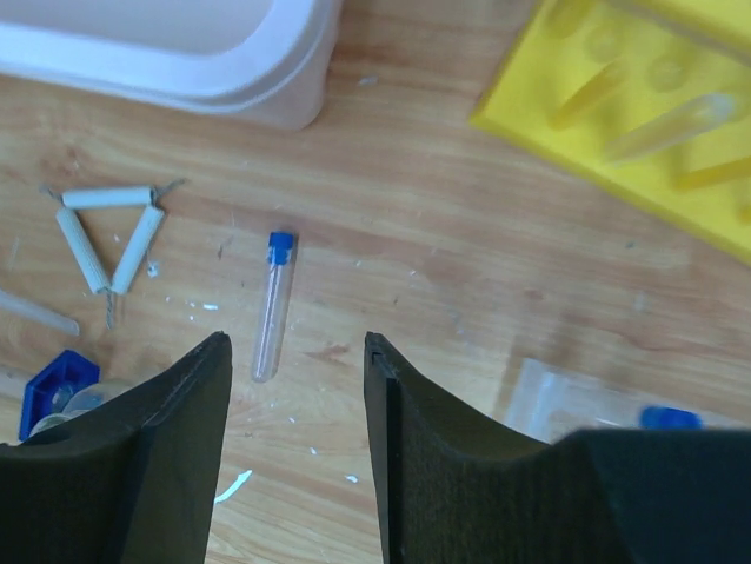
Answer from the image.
To stop the vial at (267,306) from being pushed sideways into the pale triangle at (108,236), which side of the vial at (267,306) should a stopper go on, right or left, as the camera sees it?
left
To move the view from the pale triangle at (108,236) over to the vial at (267,306), should the camera pan right or left?
right
Which way should the gripper drift, right or left, to bump into the yellow rack at (646,130)?
right
